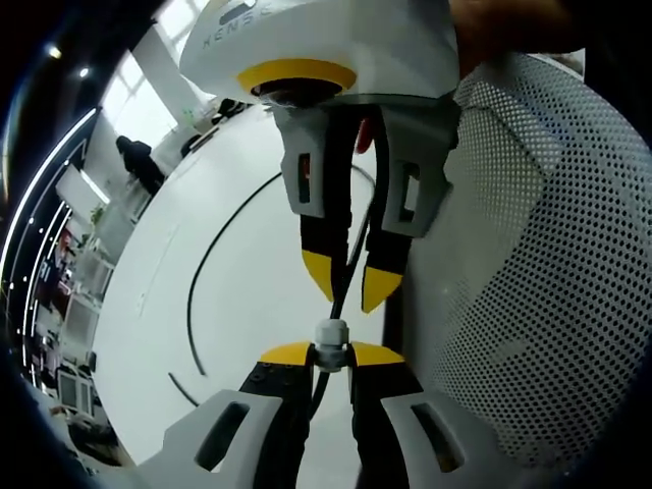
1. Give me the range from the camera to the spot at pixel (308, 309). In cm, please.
about 25.1 centimeters
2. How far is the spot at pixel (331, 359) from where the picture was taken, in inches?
about 4.2 inches
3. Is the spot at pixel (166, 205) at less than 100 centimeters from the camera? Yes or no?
yes
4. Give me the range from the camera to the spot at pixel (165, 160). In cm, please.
about 108.4 centimeters
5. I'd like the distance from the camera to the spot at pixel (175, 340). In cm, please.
about 28.9 centimeters
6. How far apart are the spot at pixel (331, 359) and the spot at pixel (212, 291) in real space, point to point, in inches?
about 11.5 inches
